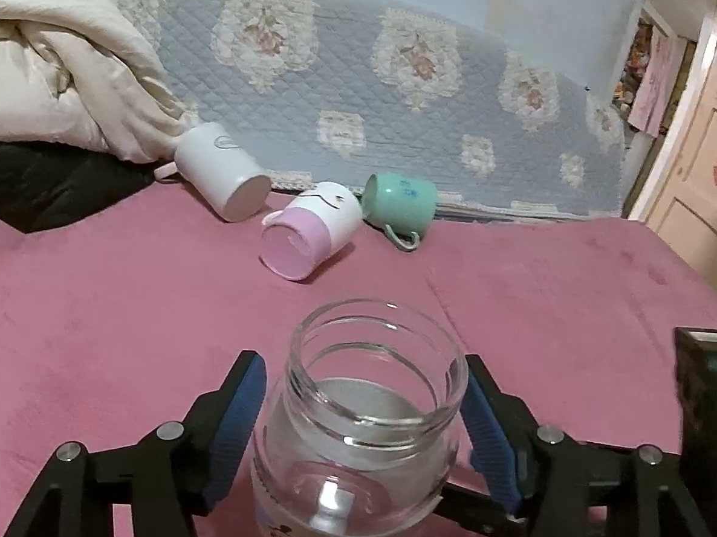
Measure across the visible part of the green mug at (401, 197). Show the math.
Actual size ≈ 8.8 cm
Edges: (384, 232), (411, 178)
Size in pixels = √((411 − 384)² + (232 − 178)²) = 60 px
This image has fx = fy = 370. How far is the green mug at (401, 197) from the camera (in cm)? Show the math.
Depth = focal length × actual size ÷ size in pixels = 370 × 8.8 ÷ 60 = 54.3 cm
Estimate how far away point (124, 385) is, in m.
0.20
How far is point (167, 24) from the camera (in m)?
0.49
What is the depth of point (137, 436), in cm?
17.3
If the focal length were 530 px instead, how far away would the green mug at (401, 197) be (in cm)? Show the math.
Depth = focal length × actual size ÷ size in pixels = 530 × 8.8 ÷ 60 = 77.7 cm
